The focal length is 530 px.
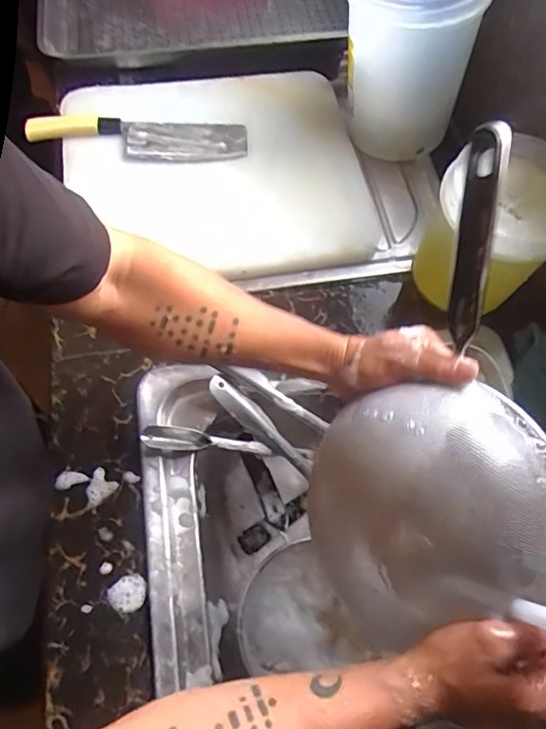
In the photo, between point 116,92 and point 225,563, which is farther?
point 116,92

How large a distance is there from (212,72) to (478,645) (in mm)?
798

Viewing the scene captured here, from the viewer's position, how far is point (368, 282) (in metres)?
0.674

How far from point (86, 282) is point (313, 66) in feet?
1.974

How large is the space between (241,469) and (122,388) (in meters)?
0.205

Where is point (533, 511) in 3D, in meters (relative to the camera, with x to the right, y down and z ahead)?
(0.175, 0.099, 0.358)

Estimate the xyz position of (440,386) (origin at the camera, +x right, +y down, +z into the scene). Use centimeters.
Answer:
(13.5, 1.8, 43.0)

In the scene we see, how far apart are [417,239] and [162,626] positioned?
0.551 m

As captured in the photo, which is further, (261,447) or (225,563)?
(225,563)

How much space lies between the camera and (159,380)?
61.0 cm

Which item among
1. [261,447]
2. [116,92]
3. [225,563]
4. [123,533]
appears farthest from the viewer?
[116,92]

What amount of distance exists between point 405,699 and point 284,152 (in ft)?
2.119

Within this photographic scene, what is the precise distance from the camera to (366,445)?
0.431 m

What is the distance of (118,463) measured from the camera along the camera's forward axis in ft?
1.873

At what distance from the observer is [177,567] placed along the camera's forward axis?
1.765 ft

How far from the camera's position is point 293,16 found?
0.906m

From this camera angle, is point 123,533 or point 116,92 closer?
point 123,533

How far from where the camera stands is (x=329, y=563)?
499 mm

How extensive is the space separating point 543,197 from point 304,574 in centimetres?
51.5

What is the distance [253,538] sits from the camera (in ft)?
2.243

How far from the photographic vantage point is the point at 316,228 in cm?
69.7

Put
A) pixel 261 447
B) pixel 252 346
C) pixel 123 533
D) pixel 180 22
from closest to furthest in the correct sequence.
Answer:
1. pixel 252 346
2. pixel 123 533
3. pixel 261 447
4. pixel 180 22

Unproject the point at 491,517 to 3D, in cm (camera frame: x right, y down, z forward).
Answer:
(15.1, 10.6, 36.9)
